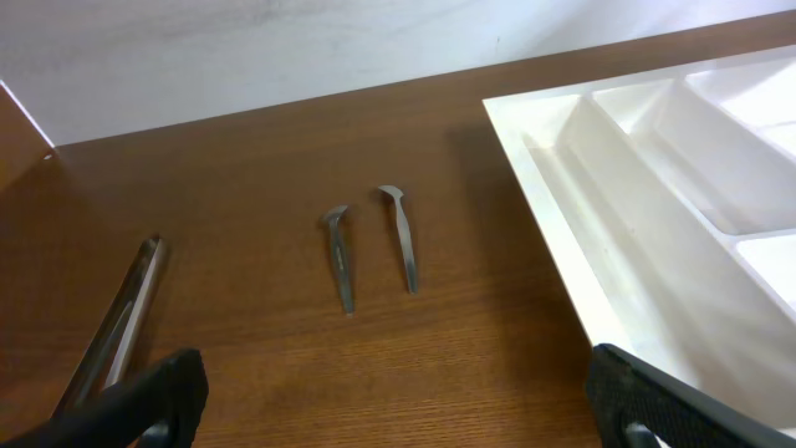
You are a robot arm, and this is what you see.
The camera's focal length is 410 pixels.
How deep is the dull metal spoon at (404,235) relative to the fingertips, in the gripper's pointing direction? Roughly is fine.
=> ~23 cm.
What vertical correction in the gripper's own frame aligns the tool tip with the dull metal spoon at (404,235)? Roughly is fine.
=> 8 cm down.
